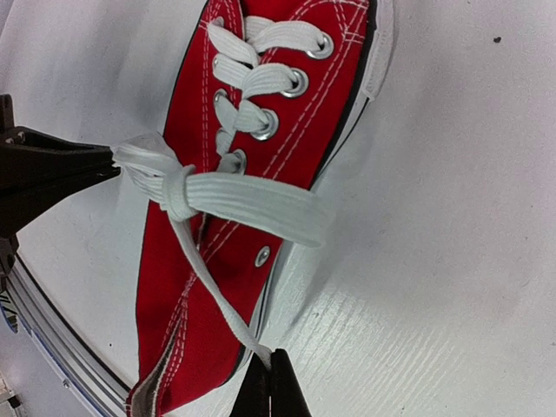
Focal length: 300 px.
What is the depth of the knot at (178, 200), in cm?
10.0
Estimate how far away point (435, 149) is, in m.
0.115
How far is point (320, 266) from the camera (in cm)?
14.1
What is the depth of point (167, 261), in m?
0.129
